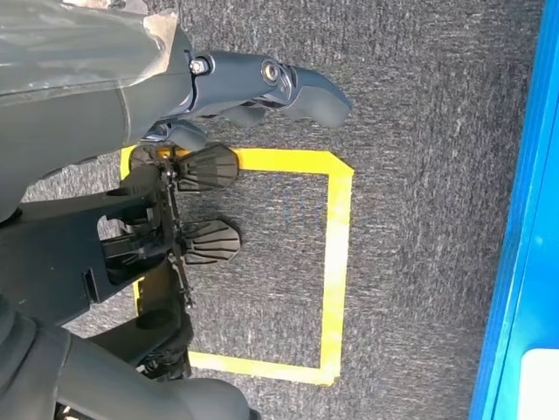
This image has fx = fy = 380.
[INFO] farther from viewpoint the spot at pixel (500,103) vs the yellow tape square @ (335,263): the yellow tape square @ (335,263)
